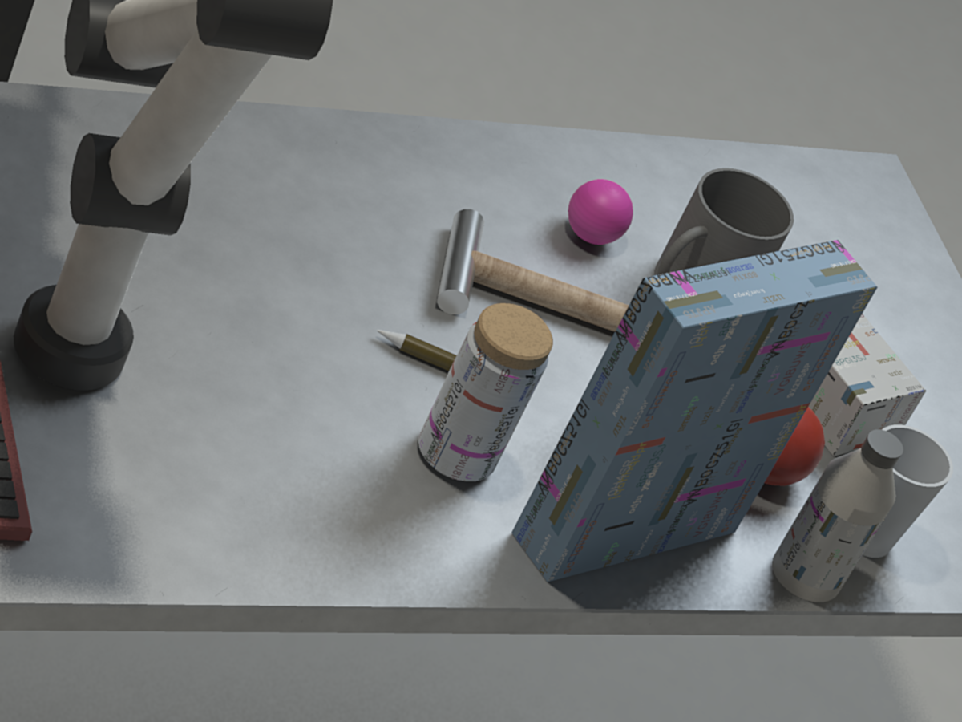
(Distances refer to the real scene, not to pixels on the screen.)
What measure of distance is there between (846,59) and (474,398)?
2284 millimetres

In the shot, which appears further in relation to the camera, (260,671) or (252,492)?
(260,671)

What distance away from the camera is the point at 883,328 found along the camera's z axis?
9.669 ft

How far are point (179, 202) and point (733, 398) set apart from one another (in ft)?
1.454

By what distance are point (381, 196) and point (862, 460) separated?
19.92 inches

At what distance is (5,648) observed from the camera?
3398mm

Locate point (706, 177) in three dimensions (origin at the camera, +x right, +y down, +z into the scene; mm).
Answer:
(193, -157, 2842)

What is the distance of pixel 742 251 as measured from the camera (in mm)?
2811

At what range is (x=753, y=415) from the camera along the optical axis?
254.9cm

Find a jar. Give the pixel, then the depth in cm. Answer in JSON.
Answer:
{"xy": [486, 392], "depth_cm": 254.4}

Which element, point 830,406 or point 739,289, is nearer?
point 739,289

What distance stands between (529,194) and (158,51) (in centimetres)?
63.7

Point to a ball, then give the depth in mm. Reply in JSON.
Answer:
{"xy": [600, 211], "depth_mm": 2849}

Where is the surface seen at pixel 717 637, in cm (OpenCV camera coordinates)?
(26.9, 31.4, 377.8)

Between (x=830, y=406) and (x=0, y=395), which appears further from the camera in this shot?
(x=830, y=406)

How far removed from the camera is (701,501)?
260.8 cm

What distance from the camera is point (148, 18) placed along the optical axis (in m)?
2.323

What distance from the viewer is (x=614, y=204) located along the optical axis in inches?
112.28

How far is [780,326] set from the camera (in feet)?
8.093
